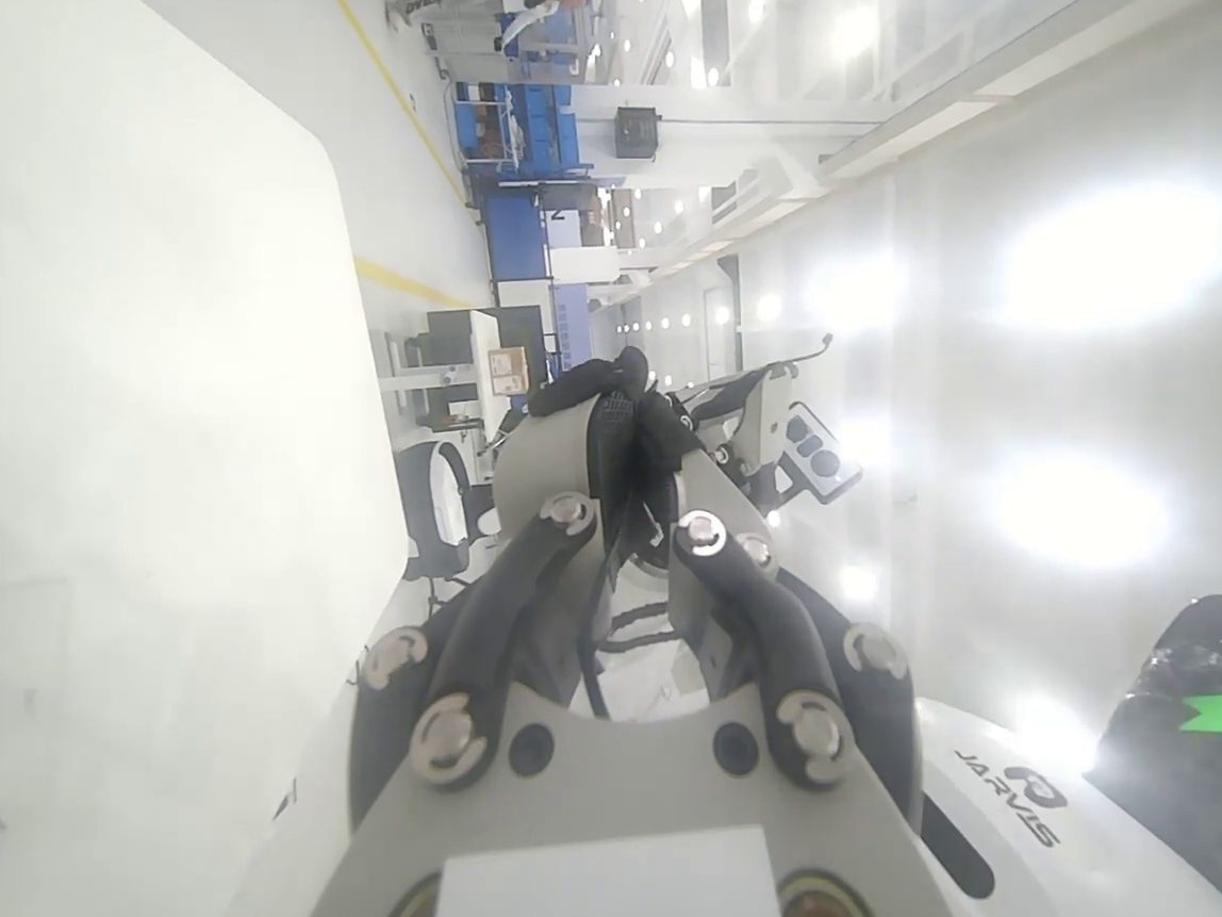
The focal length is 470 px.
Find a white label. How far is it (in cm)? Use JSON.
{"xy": [689, 904], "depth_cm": 4.8}
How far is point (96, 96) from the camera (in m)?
0.292
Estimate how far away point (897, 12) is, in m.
3.905
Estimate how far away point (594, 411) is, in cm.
11.6
